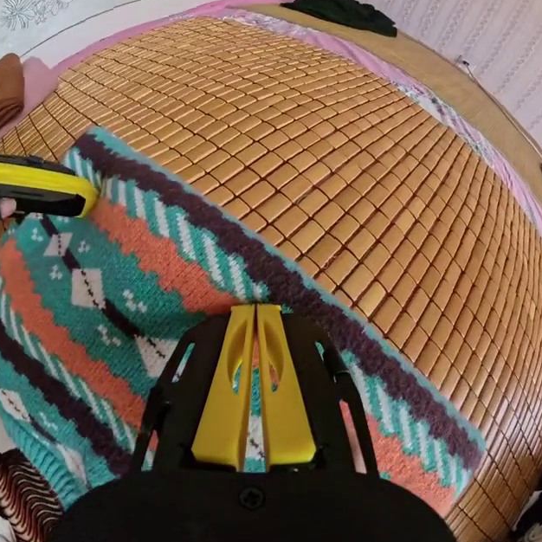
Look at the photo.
What's the distance from my viewpoint to the spot at pixel 318,426 (millimetres)? No need to be exact. Don't use digits.
sixty millimetres
Quick one: the spot at pixel 351,492 nearer the lens than the spot at pixel 216,403? (Y/N)
Y
So how far is the spot at pixel 351,492 from the spot at pixel 197,392 (millimetres)? No need to be exact. Don't use digits.
fifty-four millimetres
Which has the larger distance to the camera, the spot at pixel 197,392 or the spot at pixel 144,512?
the spot at pixel 197,392
Length of the straight line joining the spot at pixel 363,506 and the spot at pixel 216,403 (millimetres)? No need to be exact. Don't use digits.
fifty millimetres
Check whether the spot at pixel 363,506 lies at a greater depth than the spot at pixel 301,421. (Y/N)
N
